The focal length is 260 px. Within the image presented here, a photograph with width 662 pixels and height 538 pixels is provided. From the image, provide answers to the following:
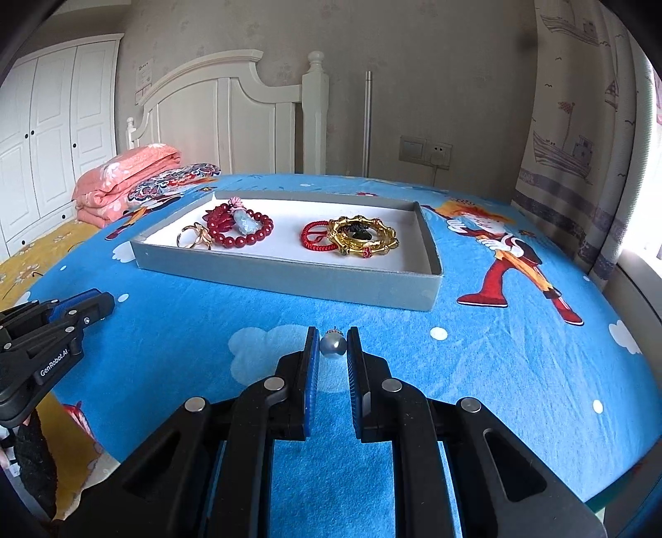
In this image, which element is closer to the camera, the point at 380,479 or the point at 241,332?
the point at 380,479

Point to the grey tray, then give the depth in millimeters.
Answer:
(290, 279), 183 millimeters

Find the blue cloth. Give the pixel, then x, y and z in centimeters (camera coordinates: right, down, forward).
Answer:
(476, 373), at (8.8, 6.1, 13.0)

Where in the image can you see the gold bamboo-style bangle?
(364, 238)

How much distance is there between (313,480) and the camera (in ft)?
0.274

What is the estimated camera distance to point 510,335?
0.154 m

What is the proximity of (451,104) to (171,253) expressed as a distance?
85.3 cm

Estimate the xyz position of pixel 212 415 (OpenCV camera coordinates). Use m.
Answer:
(-0.036, 0.043, 0.062)

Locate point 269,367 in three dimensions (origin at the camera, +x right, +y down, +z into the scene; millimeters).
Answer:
(-36, 54, 137)

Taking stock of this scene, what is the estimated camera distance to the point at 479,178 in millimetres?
704

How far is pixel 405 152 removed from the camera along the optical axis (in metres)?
0.763

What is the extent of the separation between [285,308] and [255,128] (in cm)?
95.5

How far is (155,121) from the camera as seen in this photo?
1.038m

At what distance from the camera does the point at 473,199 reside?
479mm

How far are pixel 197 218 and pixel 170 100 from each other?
1.276m

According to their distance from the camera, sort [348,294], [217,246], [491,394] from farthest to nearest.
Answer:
[217,246], [348,294], [491,394]

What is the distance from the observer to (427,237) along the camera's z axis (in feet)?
0.731

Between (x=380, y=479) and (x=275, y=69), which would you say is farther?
(x=275, y=69)

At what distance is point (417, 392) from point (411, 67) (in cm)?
91.5

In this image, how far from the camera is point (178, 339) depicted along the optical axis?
0.148 meters
